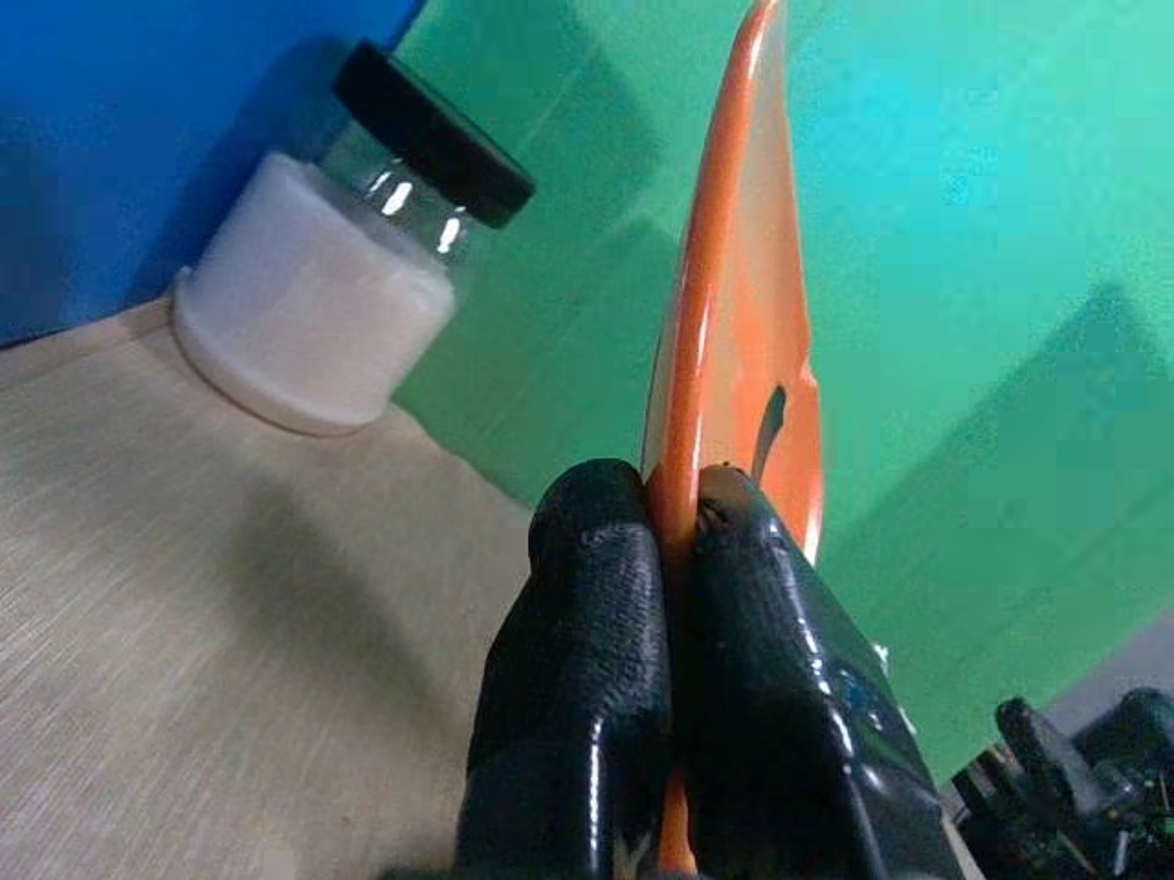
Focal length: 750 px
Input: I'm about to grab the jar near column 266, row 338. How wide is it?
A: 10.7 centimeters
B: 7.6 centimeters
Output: A
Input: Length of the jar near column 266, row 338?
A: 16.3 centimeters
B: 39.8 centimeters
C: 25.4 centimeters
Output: A
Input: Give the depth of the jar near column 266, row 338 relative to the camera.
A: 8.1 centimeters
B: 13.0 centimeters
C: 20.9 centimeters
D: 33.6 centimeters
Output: D
